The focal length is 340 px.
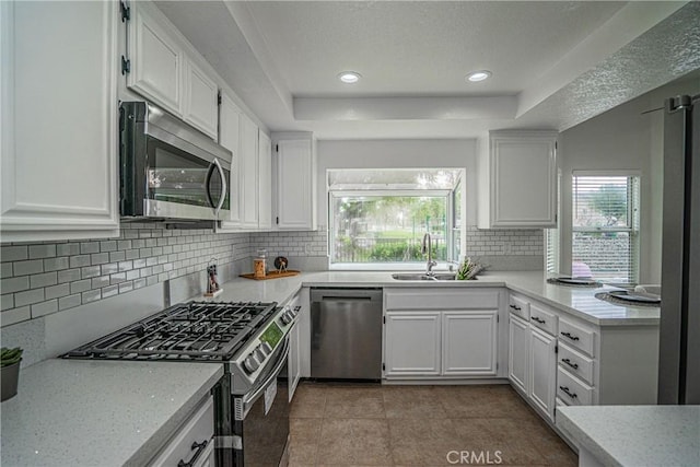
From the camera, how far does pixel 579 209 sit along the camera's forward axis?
12.3 ft

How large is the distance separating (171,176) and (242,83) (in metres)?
1.13

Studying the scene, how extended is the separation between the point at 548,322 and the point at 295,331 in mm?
1864

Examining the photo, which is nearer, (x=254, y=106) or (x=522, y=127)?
(x=254, y=106)

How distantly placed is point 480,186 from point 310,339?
2244 millimetres

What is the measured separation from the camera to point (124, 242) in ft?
5.42

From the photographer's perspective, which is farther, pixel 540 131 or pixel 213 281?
pixel 540 131

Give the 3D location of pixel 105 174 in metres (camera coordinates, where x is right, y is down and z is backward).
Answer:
(-0.76, -0.18, -1.07)

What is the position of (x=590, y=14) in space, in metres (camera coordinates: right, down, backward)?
(1.25, -1.14, -1.79)

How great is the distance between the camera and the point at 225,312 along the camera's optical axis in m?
1.83

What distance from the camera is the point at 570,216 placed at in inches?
146

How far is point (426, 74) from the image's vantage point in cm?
248

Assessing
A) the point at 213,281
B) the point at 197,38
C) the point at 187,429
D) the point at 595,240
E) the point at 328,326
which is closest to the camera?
the point at 187,429

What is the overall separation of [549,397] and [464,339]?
0.77m

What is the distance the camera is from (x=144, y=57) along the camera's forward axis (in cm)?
128

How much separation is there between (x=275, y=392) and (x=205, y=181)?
1.05 m

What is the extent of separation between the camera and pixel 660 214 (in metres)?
3.69

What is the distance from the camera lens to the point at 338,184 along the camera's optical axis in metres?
3.87

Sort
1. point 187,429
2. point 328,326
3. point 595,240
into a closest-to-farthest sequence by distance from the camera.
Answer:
point 187,429 < point 328,326 < point 595,240

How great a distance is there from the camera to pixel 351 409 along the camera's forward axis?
2.57 metres

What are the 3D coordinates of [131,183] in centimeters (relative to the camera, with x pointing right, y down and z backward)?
(-73, -17, -115)

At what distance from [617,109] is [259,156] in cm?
376

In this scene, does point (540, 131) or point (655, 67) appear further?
point (540, 131)
